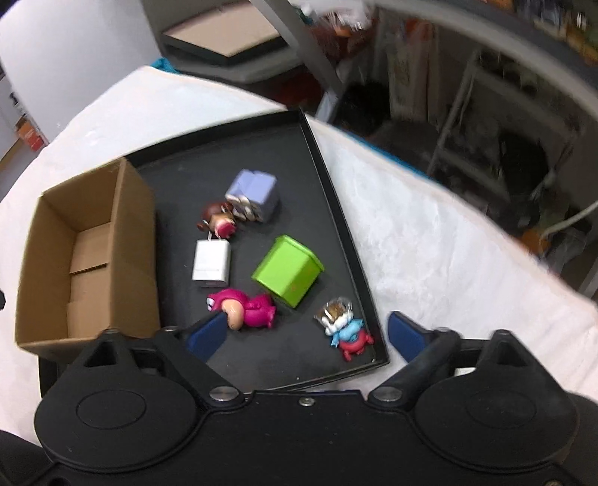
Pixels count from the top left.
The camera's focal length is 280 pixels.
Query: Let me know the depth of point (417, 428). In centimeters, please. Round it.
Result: About 4 centimeters
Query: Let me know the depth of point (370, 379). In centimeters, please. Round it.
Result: About 23 centimeters
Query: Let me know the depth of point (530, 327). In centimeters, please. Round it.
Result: About 23 centimeters
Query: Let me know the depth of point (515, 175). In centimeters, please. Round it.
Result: About 51 centimeters
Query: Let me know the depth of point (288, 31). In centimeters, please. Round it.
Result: About 39 centimeters
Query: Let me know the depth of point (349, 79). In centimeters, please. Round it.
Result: About 66 centimeters
